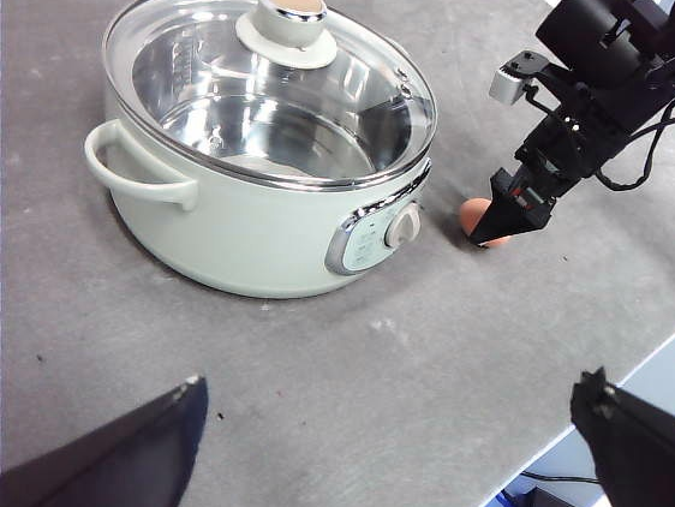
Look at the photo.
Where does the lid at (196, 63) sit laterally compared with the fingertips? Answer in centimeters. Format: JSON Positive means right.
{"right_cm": -15.6}
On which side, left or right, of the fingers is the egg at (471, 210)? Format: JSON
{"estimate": "right"}
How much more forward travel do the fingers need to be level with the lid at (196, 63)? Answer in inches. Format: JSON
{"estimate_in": 13.9}
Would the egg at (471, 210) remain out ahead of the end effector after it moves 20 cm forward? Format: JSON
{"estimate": true}
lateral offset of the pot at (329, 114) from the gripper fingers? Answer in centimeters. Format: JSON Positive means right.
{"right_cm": -5.9}
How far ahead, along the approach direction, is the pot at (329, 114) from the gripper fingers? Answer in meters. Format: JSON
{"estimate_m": 0.413}
